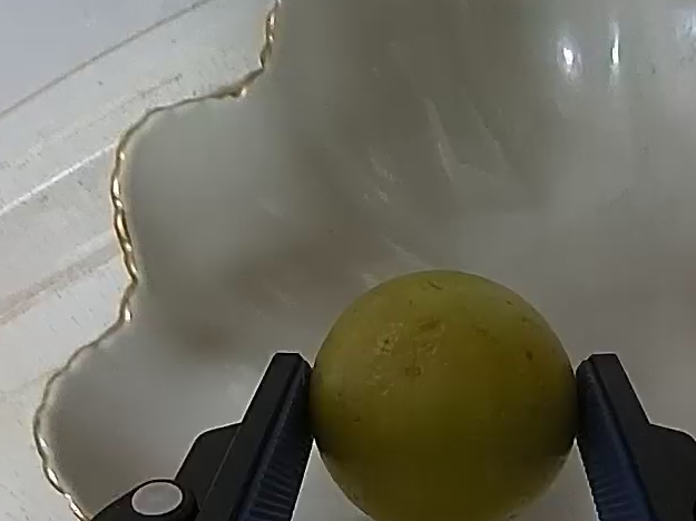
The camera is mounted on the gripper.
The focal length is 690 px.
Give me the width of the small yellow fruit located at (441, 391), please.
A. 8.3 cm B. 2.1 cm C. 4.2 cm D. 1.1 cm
C.
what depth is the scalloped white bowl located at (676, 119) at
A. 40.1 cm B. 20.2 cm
B.
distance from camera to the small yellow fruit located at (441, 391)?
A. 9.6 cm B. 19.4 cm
A.
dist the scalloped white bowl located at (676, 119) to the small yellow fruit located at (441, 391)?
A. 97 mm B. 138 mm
B.
